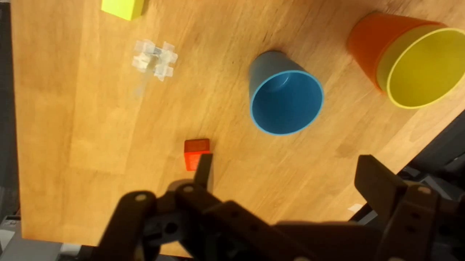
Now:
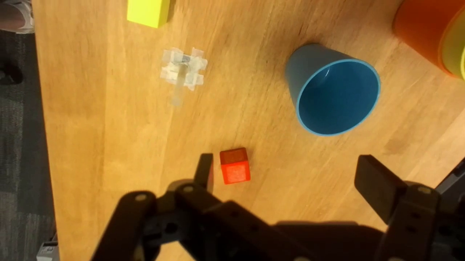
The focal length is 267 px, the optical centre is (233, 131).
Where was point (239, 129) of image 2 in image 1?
[204, 121]
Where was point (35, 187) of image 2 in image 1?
[1, 159]
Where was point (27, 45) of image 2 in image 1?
[4, 11]
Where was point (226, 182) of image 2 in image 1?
[188, 169]
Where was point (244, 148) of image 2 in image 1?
[208, 139]
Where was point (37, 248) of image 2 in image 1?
[1, 220]
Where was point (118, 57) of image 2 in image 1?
[92, 42]
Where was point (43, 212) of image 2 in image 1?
[9, 185]
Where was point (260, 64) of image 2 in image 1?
[226, 64]
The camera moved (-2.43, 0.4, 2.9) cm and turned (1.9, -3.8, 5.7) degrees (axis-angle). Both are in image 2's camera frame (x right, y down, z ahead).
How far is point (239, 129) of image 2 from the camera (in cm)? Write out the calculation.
In image 1: (204, 121)
Lens distortion: small
With the camera's turn undone = (204, 121) rotated by (-1.9, 3.8, -5.7) degrees = (221, 132)
Disparity in x = 221 - 239 = -18 px
Pixels from centre = 221 - 233 = -12 px
Depth = (focal length * move right - pixels from centre * move ahead) / disparity = (267 * (-2.43) - (-12) * 2.9) / (-18) = (-648.81 - (-34.8)) / (-18) = -614.01 / (-18) = 34.1 cm
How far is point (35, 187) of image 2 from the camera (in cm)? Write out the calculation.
In image 1: (1, 159)
Lens distortion: small
With the camera's turn undone = (1, 159) rotated by (-1.9, 3.8, -5.7) degrees = (33, 187)
Disparity in x = 33 - 35 = -2 px, too small to triangulate
Depth ~ 133.3 cm
